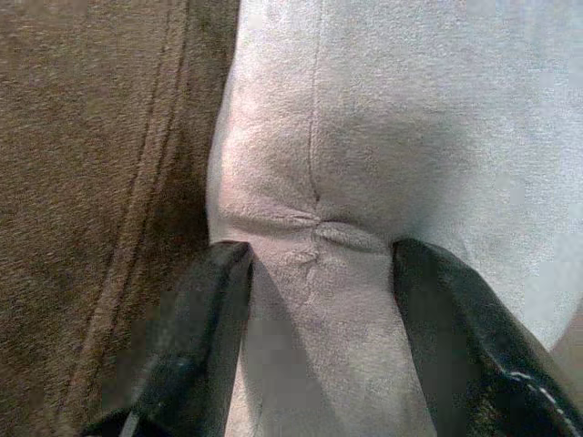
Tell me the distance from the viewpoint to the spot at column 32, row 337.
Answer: 9.2 cm.
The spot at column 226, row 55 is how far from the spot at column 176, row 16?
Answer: 1.8 cm.
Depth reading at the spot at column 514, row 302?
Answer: 11.1 cm.
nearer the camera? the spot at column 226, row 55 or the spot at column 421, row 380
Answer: The spot at column 421, row 380.
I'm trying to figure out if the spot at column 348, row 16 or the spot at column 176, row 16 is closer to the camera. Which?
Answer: The spot at column 348, row 16.
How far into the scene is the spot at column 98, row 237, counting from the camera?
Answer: 10.2 cm.
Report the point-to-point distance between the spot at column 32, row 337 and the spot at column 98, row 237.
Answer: 2.9 cm.
